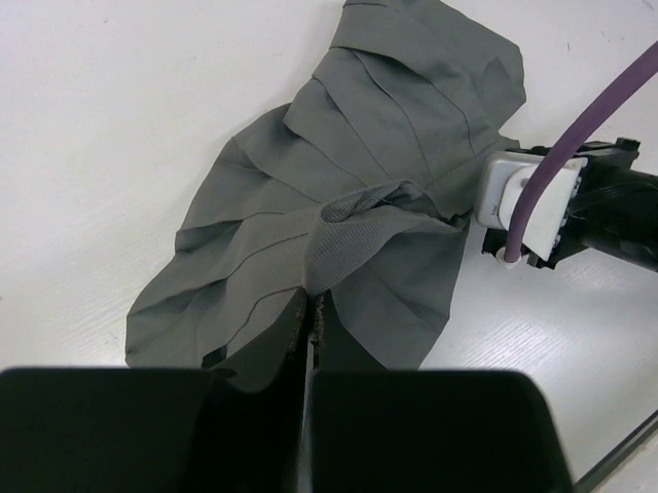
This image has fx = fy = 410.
**Question:** Looking at this photo, what's the depth of the clothing at (339, 175)?
[A] 6 inches
[B] 29 inches
[C] 64 inches
[D] 14 inches
**Answer:** D

**Question:** I'd like the distance from the camera to pixel (191, 60).
[A] 123 inches
[B] 30 inches
[C] 15 inches
[D] 61 inches
**Answer:** C

**Question:** Pixel (124, 351) is how far from the camera?
[A] 8 inches
[B] 13 inches
**Answer:** B

**Question:** From where the camera sits, does pixel (514, 115) lie nearer than pixel (350, 350)?
[A] No
[B] Yes
**Answer:** A

**Question:** Can you tell me which is farther away, pixel (17, 331) or pixel (136, 467)?
[A] pixel (136, 467)
[B] pixel (17, 331)
**Answer:** B

**Question:** What's the camera's distance to pixel (207, 93)?
[A] 2 inches
[B] 4 inches
[C] 7 inches
[D] 15 inches
**Answer:** D

**Question:** Give the 3D distance separating the clothing at (339, 175) and pixel (207, 93).
[A] 6 inches
[B] 2 inches
[C] 1 inch
[D] 3 inches
**Answer:** A

